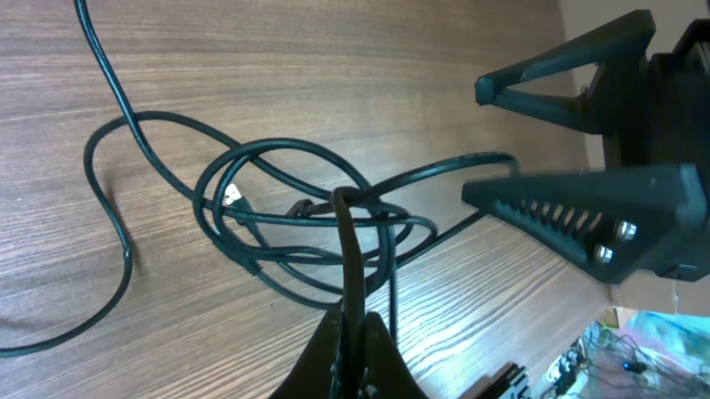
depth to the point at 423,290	473 millimetres
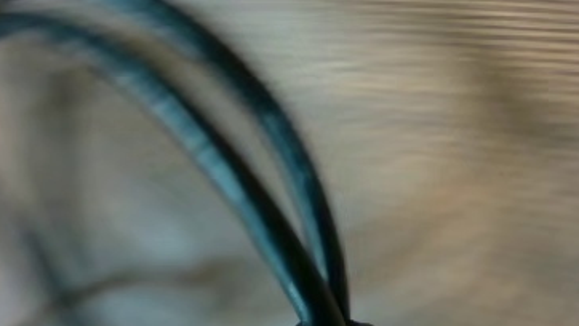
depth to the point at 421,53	111 millimetres
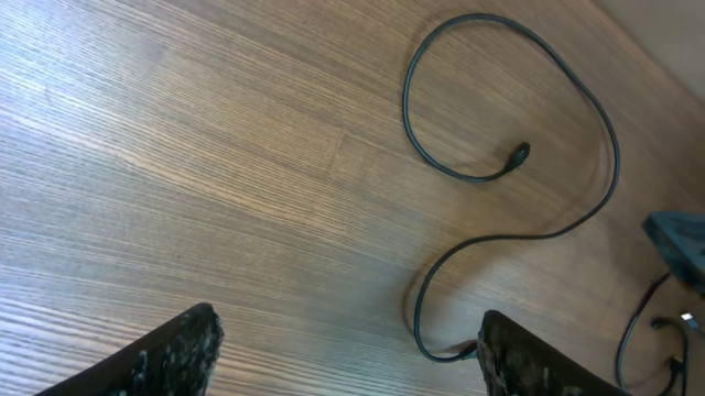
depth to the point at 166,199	294 millimetres
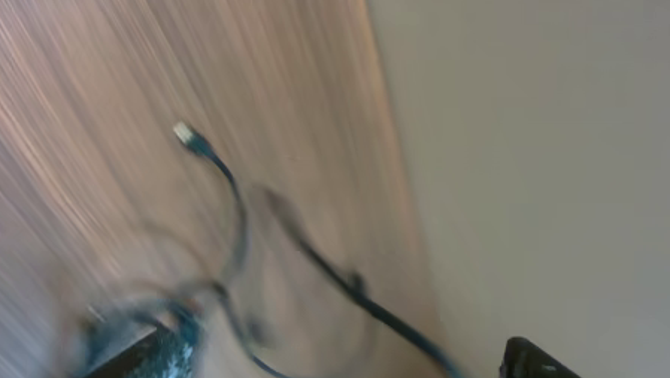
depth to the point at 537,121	489 millimetres
